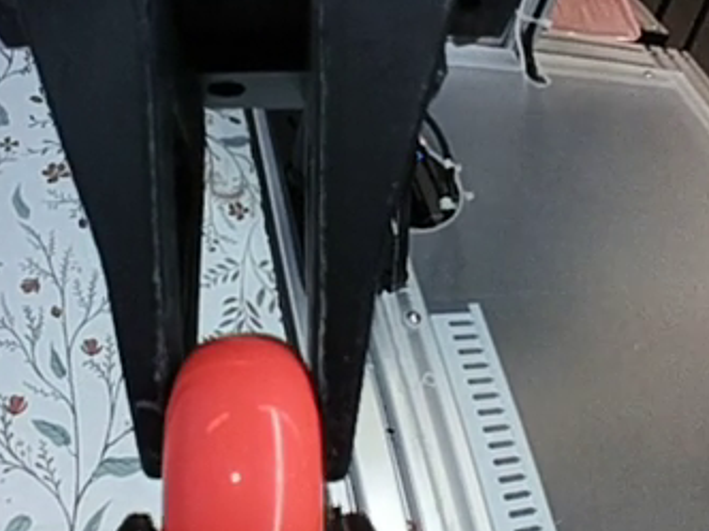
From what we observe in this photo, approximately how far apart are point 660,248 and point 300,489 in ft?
1.84

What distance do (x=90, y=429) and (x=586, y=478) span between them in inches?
11.44

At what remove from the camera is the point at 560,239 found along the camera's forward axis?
55.2 centimetres

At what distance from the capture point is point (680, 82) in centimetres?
78.4

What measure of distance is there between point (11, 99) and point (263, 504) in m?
0.51

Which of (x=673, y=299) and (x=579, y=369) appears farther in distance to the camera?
(x=673, y=299)

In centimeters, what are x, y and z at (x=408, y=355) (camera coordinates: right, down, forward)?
(3.4, 5.5, 44.8)

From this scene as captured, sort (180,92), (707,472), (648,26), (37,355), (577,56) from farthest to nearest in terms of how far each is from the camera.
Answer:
(648,26) → (577,56) → (707,472) → (37,355) → (180,92)

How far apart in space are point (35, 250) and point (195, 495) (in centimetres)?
38.5

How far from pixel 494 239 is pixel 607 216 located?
12.2cm

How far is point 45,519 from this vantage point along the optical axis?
325 mm

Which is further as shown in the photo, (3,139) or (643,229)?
(643,229)

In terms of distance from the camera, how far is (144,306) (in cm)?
9.7

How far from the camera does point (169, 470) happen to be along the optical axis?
8.8cm

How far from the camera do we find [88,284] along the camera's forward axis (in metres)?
0.42

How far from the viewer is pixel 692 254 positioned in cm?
58.6

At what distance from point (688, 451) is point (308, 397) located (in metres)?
0.45

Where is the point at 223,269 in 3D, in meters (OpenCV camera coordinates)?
(-0.082, 0.003, 0.453)

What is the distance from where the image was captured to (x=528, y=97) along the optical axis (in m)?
0.67

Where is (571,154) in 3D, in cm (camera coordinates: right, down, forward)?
(19.5, -9.5, 63.0)

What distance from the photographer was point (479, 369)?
17.93 inches

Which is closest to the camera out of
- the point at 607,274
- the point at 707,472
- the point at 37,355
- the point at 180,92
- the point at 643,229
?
the point at 180,92

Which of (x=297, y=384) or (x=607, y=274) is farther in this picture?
(x=607, y=274)
